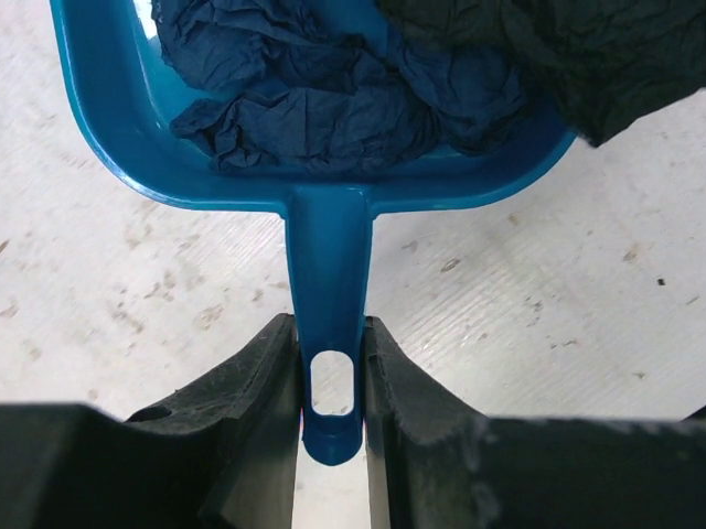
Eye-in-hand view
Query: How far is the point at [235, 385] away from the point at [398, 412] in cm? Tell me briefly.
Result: Looks like 3.2 centimeters.
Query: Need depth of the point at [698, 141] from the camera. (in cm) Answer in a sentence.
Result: I'd say 24.5 centimeters.
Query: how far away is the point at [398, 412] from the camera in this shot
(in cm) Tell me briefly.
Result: Roughly 7.5 centimeters from the viewpoint.
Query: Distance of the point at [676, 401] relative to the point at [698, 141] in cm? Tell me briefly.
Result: Somewhere around 14.4 centimeters.
